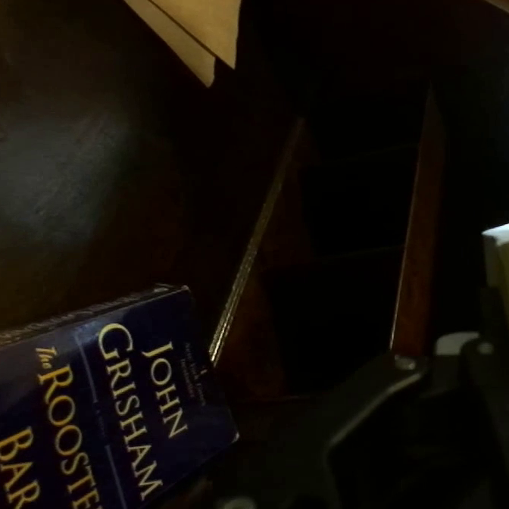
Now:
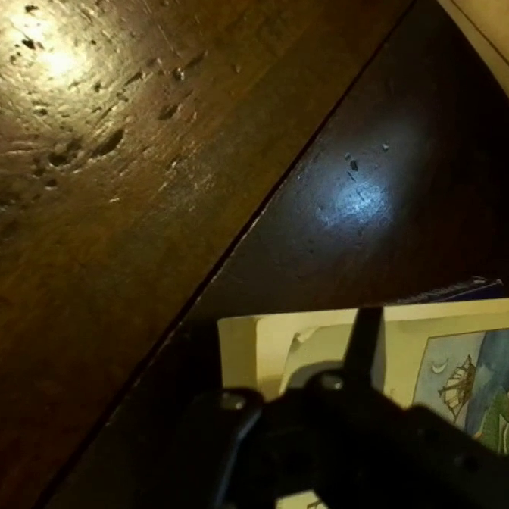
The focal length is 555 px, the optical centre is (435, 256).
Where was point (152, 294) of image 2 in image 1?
out of view
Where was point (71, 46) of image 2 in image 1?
out of view
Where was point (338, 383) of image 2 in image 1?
on the gripper
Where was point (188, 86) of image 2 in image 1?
out of view
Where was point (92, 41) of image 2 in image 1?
out of view
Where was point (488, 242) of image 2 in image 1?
[180, 242]
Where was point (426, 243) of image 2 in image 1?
[79, 250]
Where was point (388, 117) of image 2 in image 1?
[6, 99]
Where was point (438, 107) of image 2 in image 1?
[93, 88]
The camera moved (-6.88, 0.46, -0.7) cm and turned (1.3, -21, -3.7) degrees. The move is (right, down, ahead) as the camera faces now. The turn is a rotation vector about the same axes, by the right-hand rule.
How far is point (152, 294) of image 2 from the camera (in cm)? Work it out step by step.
In image 1: out of view, so can't triangulate
Estimated depth: about 23.3 cm
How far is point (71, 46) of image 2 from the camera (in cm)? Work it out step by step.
In image 1: out of view, so can't triangulate
Estimated depth: about 21.9 cm
